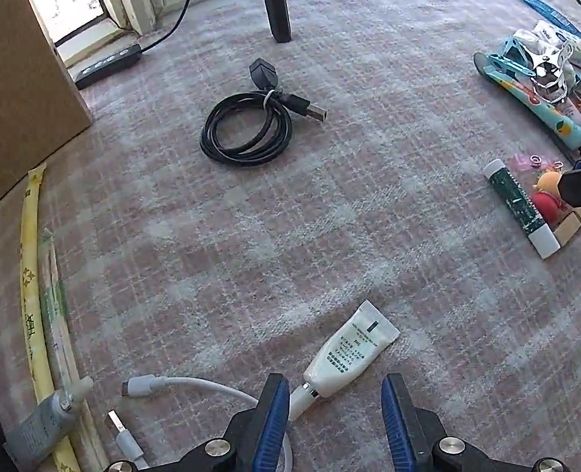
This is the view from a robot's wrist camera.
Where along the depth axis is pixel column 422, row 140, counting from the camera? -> Pixel column 422, row 140 lies at roughly 20.6 cm from the camera.
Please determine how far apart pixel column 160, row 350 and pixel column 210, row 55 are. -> A straight line from pixel column 160, row 350 to pixel column 210, row 55 would be 23.1 cm long.
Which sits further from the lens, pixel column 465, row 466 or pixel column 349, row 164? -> Looking at pixel column 349, row 164 and pixel column 465, row 466, the one further back is pixel column 349, row 164.
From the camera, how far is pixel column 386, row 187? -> Looking through the camera, pixel column 386, row 187 is about 19.1 cm away.
